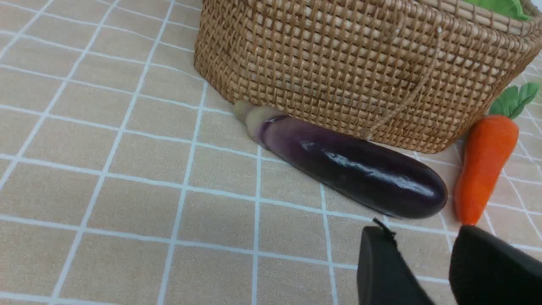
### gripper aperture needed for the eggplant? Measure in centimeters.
3.9

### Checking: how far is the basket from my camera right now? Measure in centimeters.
27.4

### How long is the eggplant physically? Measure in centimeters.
16.0

